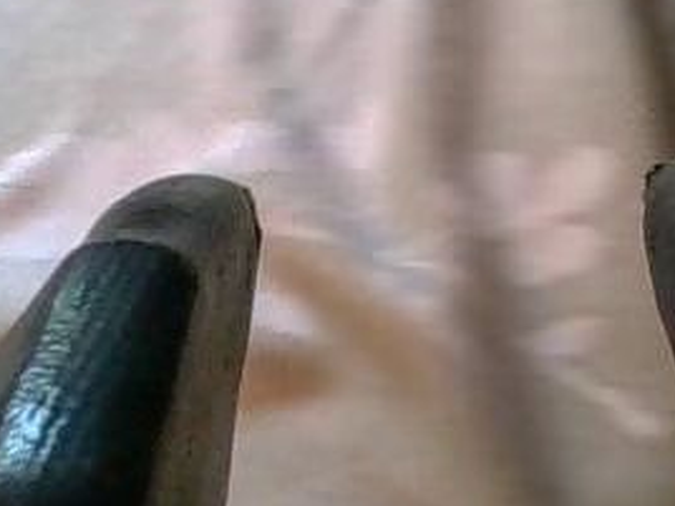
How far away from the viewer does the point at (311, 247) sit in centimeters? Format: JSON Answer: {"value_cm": 23.2}
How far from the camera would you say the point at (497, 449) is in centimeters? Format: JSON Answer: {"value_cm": 19.3}
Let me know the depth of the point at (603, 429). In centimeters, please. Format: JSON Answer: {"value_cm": 18.7}
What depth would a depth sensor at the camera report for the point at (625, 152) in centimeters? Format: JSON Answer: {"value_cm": 21.4}
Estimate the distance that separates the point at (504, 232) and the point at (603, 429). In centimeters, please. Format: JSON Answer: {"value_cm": 4.9}
